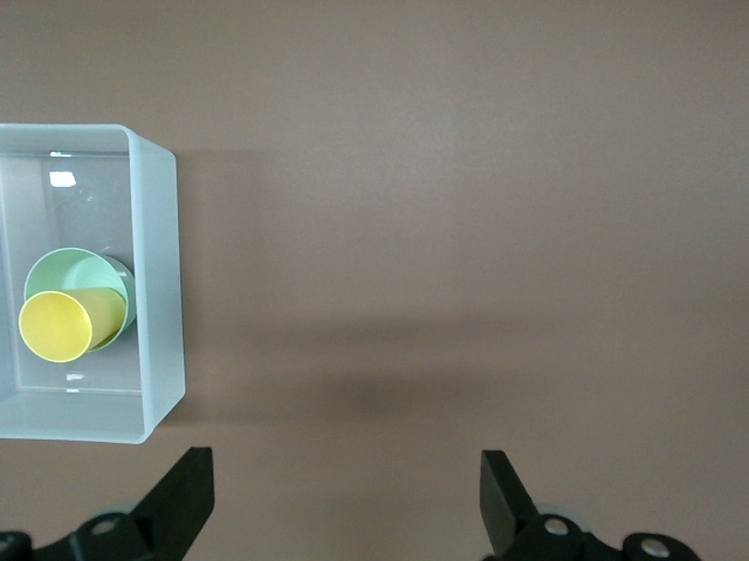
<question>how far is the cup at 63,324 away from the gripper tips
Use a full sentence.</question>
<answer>Distance from the claw tips to the cup at 63,324 is estimated at 45.0 cm.</answer>
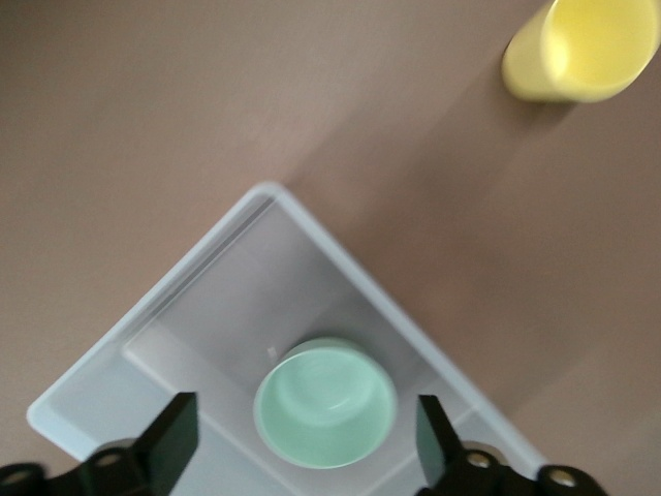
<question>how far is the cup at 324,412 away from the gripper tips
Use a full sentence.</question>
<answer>Distance from the claw tips to the cup at 324,412 is estimated at 25.7 cm.</answer>
